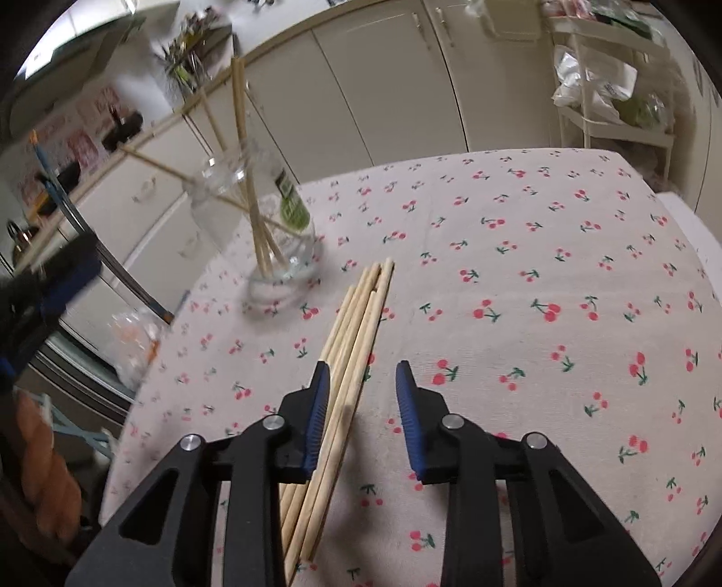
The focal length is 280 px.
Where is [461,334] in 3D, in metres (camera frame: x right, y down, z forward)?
(0.053, 0.016, 0.141)

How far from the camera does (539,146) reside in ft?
2.18

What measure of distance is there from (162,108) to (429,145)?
4.169 ft

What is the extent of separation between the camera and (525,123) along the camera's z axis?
0.62m

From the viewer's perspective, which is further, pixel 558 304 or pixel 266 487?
pixel 558 304

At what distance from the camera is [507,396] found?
112mm

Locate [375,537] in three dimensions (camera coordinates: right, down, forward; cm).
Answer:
(0.6, 10.3, 9.1)

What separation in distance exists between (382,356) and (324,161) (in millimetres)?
1060

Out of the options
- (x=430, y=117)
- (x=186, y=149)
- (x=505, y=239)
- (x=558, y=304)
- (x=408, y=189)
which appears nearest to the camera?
(x=558, y=304)

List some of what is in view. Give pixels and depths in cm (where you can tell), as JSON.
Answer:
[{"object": "table", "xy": [542, 280], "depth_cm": 13.9}, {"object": "clear glass jar", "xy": [271, 217]}]

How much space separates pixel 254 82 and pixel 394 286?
1.10 metres

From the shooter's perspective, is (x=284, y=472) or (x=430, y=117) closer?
(x=284, y=472)

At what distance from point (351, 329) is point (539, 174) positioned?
211 mm

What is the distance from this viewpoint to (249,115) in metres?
0.88

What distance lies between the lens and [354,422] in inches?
5.22

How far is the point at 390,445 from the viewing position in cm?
11.9

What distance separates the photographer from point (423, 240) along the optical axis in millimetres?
197

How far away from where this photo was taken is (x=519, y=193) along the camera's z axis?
18.8 centimetres
